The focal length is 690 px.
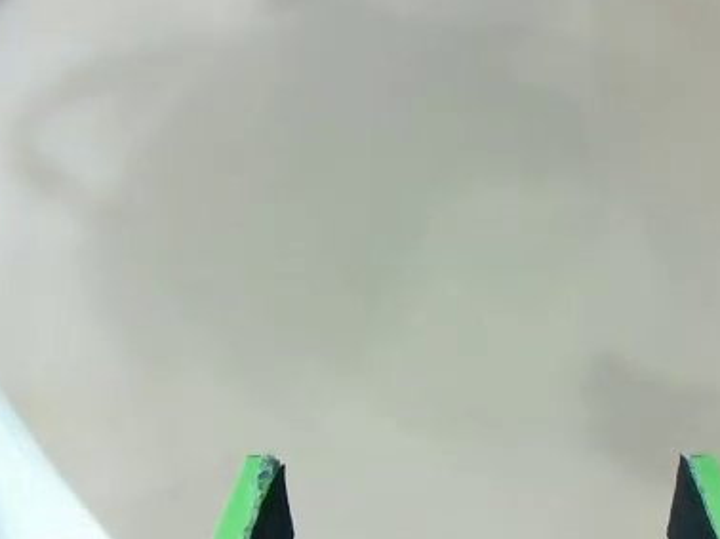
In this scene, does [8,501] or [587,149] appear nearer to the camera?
[587,149]

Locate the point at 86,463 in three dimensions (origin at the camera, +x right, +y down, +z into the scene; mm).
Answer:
(-155, 106, 354)

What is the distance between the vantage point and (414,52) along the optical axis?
1.102ft

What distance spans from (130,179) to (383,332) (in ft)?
0.556

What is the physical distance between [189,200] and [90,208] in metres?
0.068

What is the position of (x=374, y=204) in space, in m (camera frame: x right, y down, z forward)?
(0.007, -0.031, 0.329)

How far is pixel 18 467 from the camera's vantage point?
54.6cm

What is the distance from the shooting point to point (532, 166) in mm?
310

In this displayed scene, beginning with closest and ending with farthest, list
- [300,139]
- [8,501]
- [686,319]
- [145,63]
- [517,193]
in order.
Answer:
[686,319] < [517,193] < [300,139] < [145,63] < [8,501]

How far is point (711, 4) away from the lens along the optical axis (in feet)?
0.978

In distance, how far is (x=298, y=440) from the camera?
32.2 cm

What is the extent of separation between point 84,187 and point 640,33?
0.314 meters

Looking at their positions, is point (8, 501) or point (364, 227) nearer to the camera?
point (364, 227)

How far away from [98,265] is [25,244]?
2.42 inches

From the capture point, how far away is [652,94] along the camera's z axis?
30.0 centimetres

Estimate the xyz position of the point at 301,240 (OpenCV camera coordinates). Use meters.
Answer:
(-0.029, -0.014, 0.336)

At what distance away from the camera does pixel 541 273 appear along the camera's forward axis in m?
0.301

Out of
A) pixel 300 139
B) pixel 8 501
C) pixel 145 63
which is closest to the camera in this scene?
pixel 300 139

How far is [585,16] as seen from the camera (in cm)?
31.5

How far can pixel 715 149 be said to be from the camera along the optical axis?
287 millimetres

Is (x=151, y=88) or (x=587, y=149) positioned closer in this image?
(x=587, y=149)

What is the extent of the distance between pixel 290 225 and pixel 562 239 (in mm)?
132

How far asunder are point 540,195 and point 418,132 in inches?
2.64
